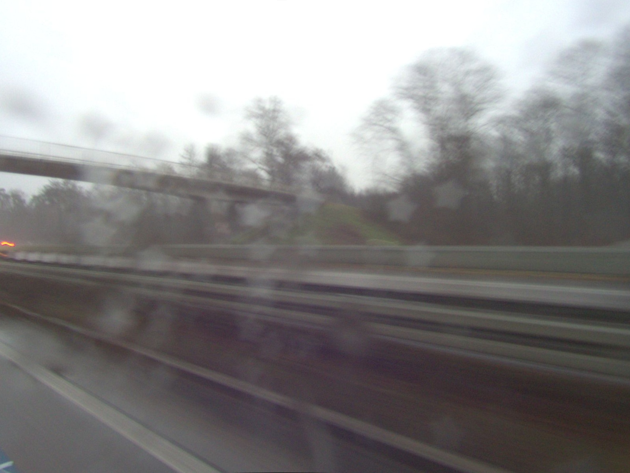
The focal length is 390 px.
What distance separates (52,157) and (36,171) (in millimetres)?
3560

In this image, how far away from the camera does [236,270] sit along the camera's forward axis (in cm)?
527

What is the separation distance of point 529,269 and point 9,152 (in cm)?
2747

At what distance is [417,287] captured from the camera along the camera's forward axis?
406cm

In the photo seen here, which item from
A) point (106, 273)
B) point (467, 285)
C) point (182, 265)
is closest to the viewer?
point (467, 285)

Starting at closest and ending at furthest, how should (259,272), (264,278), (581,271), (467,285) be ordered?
1. (581,271)
2. (467,285)
3. (259,272)
4. (264,278)

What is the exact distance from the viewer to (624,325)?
3.01 meters

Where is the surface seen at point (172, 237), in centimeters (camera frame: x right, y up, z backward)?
(-238, -2, -638)

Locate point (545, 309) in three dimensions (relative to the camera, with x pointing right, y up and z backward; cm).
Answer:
(188, -58, -338)

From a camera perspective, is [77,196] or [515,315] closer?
[515,315]

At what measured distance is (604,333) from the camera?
2834mm

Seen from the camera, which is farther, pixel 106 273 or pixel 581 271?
pixel 106 273

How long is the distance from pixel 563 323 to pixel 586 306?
2.32ft

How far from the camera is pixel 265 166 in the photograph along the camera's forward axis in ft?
213

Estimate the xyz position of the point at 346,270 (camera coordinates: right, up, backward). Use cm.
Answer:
(34, -36, -430)

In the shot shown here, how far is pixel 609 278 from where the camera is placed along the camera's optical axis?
9.49 feet

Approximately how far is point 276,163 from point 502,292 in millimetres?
62081

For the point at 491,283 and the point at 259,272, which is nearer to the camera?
the point at 491,283

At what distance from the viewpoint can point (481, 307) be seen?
3686 mm

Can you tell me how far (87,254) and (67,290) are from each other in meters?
3.13

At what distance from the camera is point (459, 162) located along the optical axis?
40.7 meters

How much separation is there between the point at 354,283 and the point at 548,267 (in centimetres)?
191

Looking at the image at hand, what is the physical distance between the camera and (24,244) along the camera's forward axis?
1103cm
